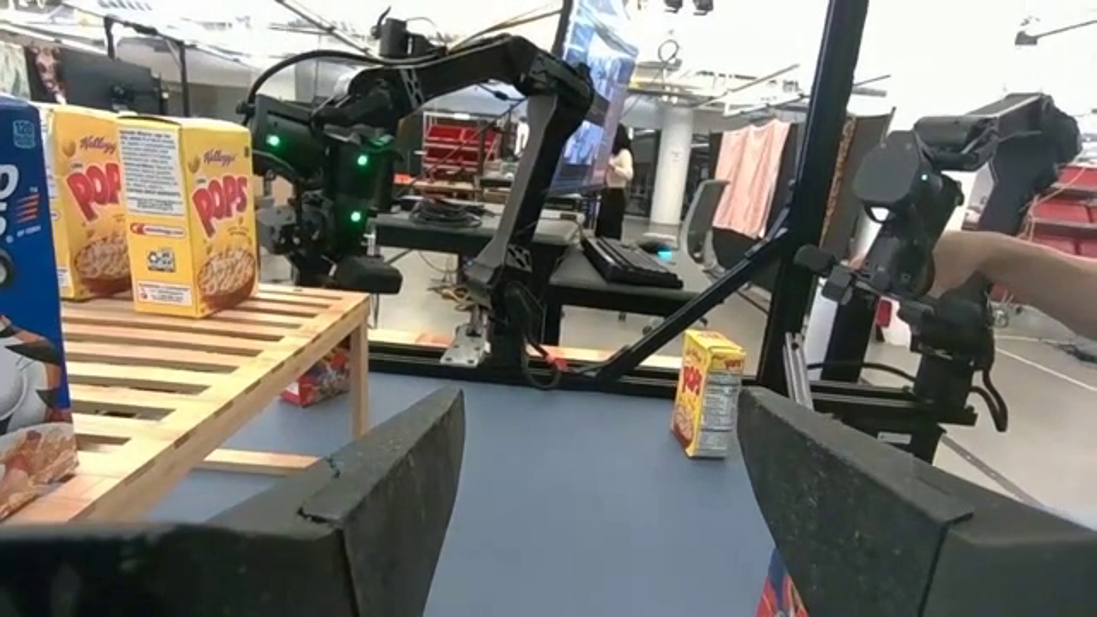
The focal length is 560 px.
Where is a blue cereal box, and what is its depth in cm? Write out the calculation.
Location: (36, 419)
Endpoints: (38, 113), (38, 494)
Size in the image = 494 - 113 = 381 px
Actual size ~ 11.9 cm
Distance = focal length * actual size / size in the image = 560 * 11.9 / 381 = 17.5 cm
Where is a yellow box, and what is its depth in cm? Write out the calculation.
Location: (713, 359)
Endpoints: (700, 456), (715, 333)
Size in the image = sqrt((715 - 700)**2 + (456 - 333)**2) = 124 px
Actual size ~ 13.0 cm
Distance = focal length * actual size / size in the image = 560 * 13.0 / 124 = 58.7 cm
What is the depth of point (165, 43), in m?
4.680
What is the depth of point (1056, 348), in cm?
453.0
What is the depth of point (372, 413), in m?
0.614
